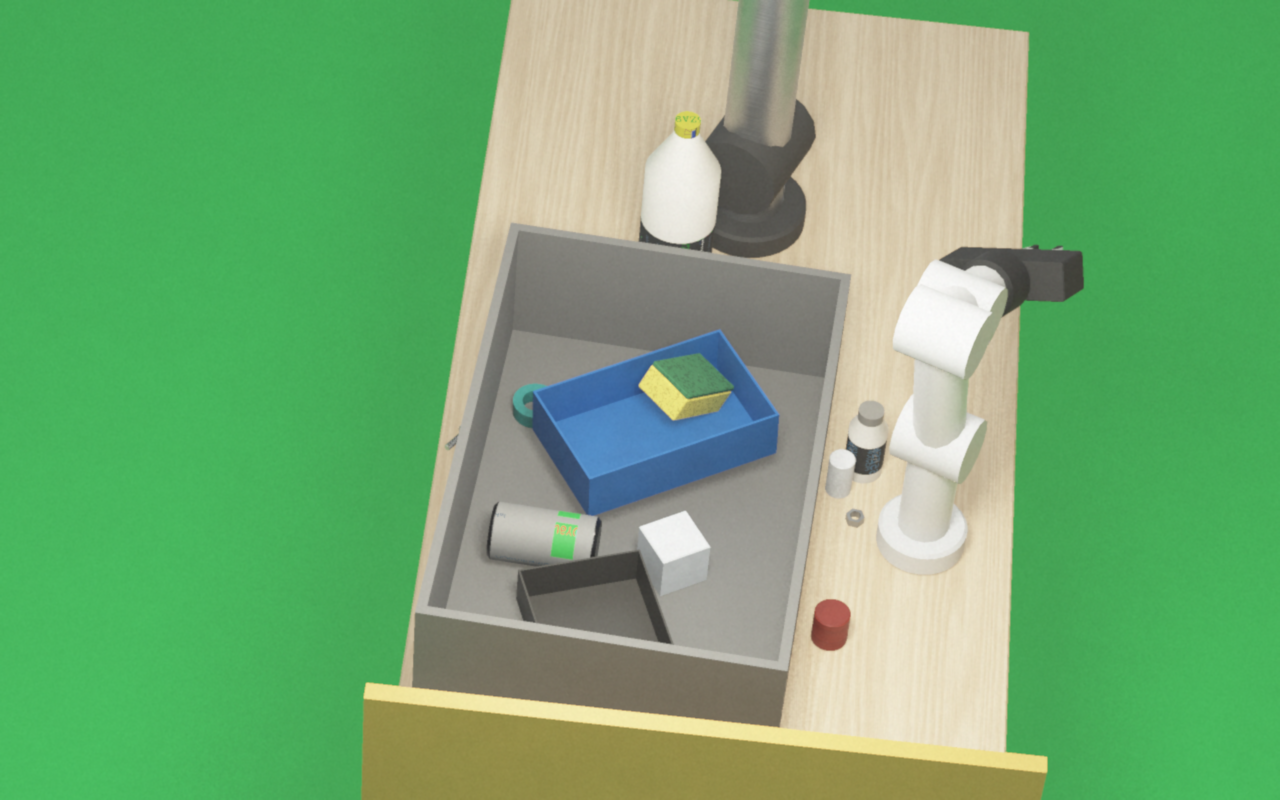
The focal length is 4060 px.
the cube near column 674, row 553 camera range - 4.53 metres
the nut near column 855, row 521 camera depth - 4.65 metres
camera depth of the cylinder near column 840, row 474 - 4.65 metres
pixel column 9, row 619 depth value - 5.47 metres
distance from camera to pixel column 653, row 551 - 4.54 metres
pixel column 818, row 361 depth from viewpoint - 4.79 metres
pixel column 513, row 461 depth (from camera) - 4.69 metres
